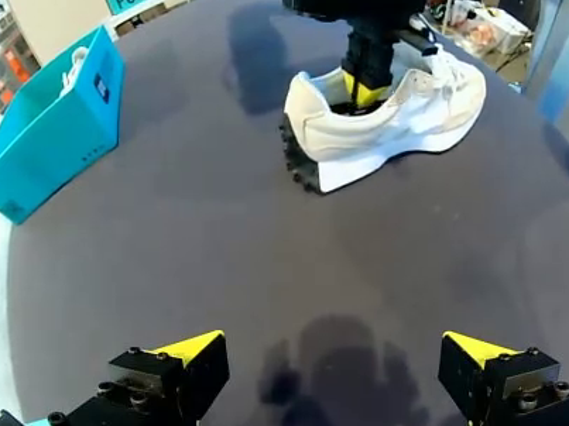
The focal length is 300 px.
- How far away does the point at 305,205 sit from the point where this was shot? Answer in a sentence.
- I'd say 32.0 cm.
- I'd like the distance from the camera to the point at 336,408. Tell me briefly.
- Around 21.5 cm.
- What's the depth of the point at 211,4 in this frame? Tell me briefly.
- Estimated at 73.7 cm.
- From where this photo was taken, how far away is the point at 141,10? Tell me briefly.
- Looks like 126.4 cm.
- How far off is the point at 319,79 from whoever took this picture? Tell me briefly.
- 28.9 cm.
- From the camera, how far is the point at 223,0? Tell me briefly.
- Roughly 73.7 cm from the viewpoint.
